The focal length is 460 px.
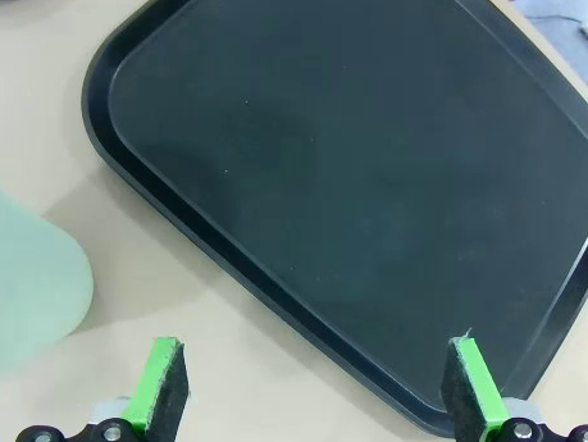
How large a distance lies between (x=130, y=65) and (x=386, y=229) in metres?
0.186

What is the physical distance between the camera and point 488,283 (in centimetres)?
28.0

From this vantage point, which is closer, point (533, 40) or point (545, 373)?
point (545, 373)

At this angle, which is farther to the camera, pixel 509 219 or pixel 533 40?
pixel 533 40

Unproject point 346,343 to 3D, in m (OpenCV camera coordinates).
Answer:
(0.030, 0.072, 0.262)

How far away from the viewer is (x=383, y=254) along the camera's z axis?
0.893 feet

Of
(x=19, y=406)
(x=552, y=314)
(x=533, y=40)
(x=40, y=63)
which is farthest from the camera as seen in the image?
(x=533, y=40)

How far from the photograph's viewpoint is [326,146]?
0.903ft

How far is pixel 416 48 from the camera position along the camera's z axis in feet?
0.966

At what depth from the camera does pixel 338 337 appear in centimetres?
26.1

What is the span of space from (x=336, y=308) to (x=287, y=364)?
4.4 cm

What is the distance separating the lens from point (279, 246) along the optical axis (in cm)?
26.4

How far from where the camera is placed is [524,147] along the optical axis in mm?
299

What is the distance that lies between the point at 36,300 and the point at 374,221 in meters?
0.193

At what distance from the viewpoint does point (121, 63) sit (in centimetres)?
26.1

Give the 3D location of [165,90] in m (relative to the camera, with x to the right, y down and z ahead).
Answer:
(-0.077, -0.078, 0.264)

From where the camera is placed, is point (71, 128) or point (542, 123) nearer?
point (71, 128)

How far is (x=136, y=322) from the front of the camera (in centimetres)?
25.0

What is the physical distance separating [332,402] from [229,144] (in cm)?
16.5

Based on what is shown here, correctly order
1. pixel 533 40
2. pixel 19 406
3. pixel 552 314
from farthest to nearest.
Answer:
pixel 533 40
pixel 552 314
pixel 19 406

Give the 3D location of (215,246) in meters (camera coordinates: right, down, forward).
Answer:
(-0.042, 0.014, 0.248)

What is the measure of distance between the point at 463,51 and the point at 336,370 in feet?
0.766

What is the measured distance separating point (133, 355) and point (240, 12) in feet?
0.722
